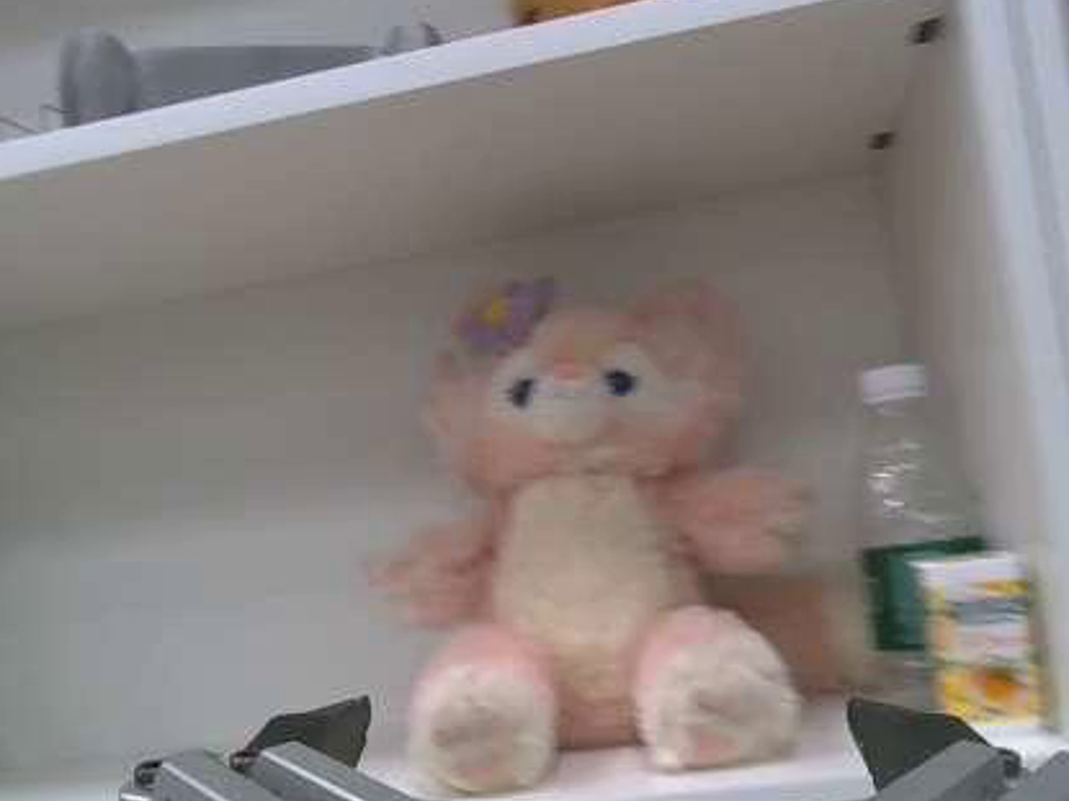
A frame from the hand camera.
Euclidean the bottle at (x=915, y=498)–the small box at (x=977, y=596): 8.3 centimetres
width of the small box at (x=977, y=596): 4.4 centimetres
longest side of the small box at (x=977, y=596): 7.4 centimetres
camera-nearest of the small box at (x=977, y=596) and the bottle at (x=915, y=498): the small box
